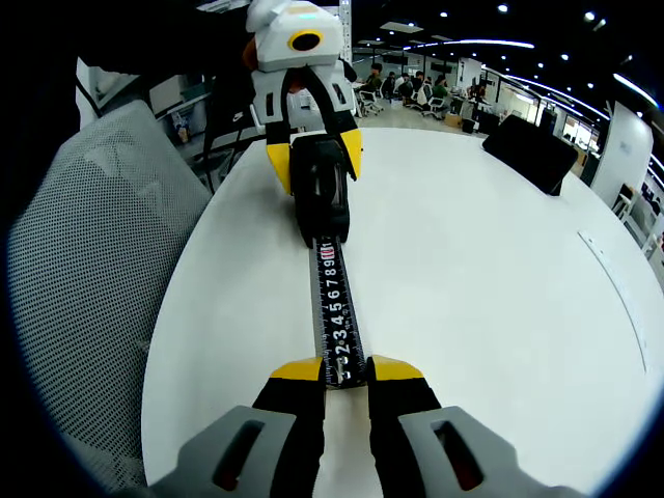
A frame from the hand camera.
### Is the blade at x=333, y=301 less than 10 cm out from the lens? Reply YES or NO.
NO

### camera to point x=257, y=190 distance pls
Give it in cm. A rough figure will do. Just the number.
28

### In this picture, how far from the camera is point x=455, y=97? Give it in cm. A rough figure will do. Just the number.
321

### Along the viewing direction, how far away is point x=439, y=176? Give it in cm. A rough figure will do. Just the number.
29

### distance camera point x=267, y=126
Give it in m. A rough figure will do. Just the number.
0.16

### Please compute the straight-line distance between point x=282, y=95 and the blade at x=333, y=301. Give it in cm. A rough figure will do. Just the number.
19

